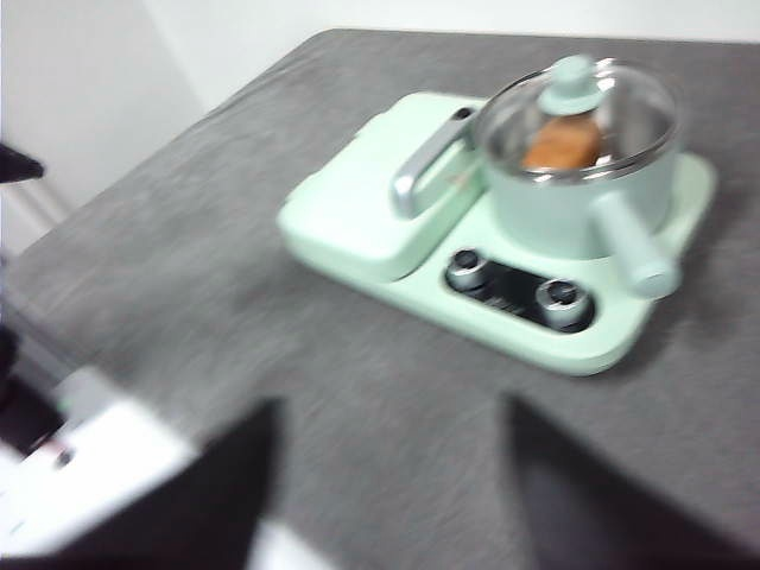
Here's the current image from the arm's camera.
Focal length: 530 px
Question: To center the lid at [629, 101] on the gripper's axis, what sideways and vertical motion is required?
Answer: It's 19.8cm to the right and 5.1cm up in the gripper's frame.

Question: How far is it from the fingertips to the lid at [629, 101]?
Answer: 41.7cm, roughly.

